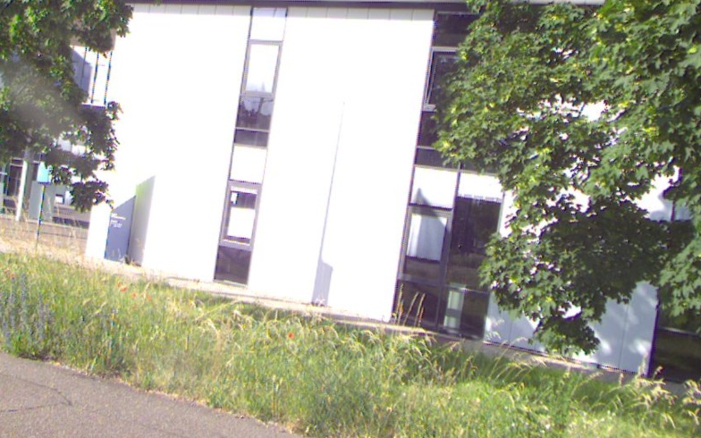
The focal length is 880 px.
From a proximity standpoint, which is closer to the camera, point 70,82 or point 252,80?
point 70,82

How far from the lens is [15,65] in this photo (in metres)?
17.0

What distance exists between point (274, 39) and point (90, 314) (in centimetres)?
1694

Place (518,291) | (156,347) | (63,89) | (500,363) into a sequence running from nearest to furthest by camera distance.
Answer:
(156,347)
(518,291)
(63,89)
(500,363)

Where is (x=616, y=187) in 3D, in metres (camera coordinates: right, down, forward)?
(2.45, -0.29, 8.65)

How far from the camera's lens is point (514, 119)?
946 centimetres

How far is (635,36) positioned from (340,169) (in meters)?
17.6

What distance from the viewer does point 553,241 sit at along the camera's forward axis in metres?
9.14

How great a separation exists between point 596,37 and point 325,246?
17724 millimetres

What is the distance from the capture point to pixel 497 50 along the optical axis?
10.8 metres

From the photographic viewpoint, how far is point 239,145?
2449 cm

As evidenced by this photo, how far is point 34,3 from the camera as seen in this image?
12271 mm

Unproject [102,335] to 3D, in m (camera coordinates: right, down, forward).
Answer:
(-2.26, 1.02, 7.79)

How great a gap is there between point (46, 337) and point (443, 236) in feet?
49.8

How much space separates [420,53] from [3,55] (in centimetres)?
1122

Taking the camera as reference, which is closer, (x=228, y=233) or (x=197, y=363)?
(x=197, y=363)

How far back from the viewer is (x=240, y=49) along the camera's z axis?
24721 millimetres

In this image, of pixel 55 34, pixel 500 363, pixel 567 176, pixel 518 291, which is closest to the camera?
pixel 567 176

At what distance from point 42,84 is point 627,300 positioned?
11.5 m

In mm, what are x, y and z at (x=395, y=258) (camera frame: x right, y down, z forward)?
(1061, 966, 22524)

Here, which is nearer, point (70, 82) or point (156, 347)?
point (156, 347)

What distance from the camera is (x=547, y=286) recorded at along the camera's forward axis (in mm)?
9152

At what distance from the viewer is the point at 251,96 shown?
24460mm
